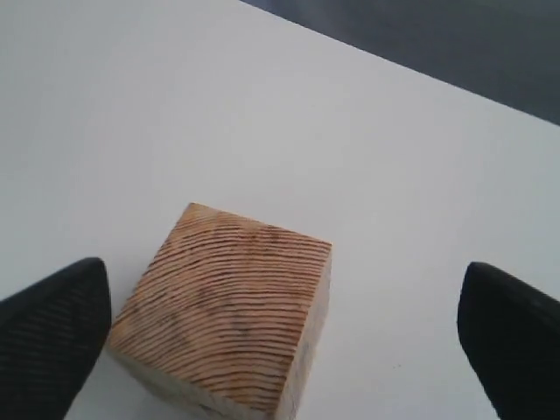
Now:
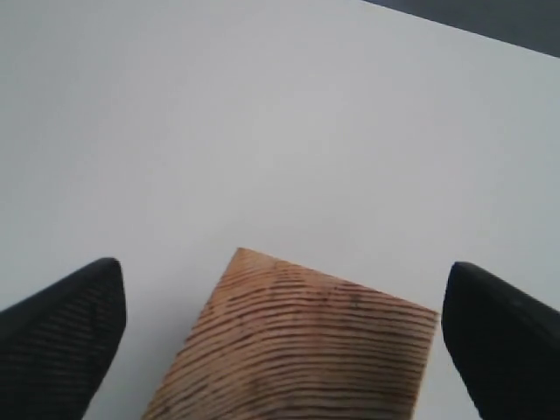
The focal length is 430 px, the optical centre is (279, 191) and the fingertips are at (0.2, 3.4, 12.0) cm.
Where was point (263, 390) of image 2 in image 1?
[208, 295]
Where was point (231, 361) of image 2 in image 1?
[184, 278]
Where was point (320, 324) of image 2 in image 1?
[250, 252]
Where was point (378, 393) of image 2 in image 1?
[288, 293]
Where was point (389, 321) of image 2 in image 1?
[298, 250]
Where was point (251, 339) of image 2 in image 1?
[199, 263]
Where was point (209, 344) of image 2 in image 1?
[168, 267]
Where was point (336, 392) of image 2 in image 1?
[259, 294]
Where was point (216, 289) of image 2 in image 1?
[173, 230]
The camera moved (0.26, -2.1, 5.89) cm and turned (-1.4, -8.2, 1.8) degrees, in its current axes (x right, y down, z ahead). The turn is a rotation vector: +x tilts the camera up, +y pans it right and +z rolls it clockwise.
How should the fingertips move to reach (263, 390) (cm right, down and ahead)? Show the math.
Match in image 1: (208, 295)
Lens distortion: small
With the camera's turn undone = (208, 295) rotated by (1.4, 8.2, -1.8) degrees = (273, 284)
Parallax in y = 284 - 390 = -106 px
Pixels from centre = 284 - 191 = 93 px
Depth = (focal length * move down - pixels from centre * move ahead) / parallax = (430 * (-2.1) - 93 * 5.89) / (-106) = (-903 - 547.77) / (-106) = -1450.77 / (-106) = 13.7 cm
Right of the camera = (x - centre x) * depth / focal length = (263 - 279) * 13.7 / 430 = -0.5 cm
Down from the camera = (y - centre y) * depth / focal length = (390 - 191) * 13.7 / 430 = 6.3 cm
Offset = (right, down, depth) - fingertips = (-0.5, 6.3, 13.7) - (0.2, 3.4, 12.0) = (-0.7, 2.9, 1.7) cm
Is that point where the fingertips would close? no
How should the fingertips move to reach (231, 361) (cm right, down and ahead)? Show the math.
Match in image 1: (184, 278)
Lens distortion: small
With the camera's turn undone = (184, 278) rotated by (1.4, 8.2, -1.8) degrees = (250, 267)
Parallax in y = 267 - 361 = -94 px
Pixels from centre = 267 - 191 = 76 px
Depth = (focal length * move down - pixels from centre * move ahead) / parallax = (430 * (-2.1) - 76 * 5.89) / (-94) = (-903 - 447.64) / (-94) = -1350.64 / (-94) = 14.4 cm
Right of the camera = (x - centre x) * depth / focal length = (231 - 279) * 14.4 / 430 = -1.6 cm
Down from the camera = (y - centre y) * depth / focal length = (361 - 191) * 14.4 / 430 = 5.7 cm
Offset = (right, down, depth) - fingertips = (-1.6, 5.7, 14.4) - (0.2, 3.4, 12.0) = (-1.8, 2.3, 2.4) cm
Is that point where the fingertips would close? no
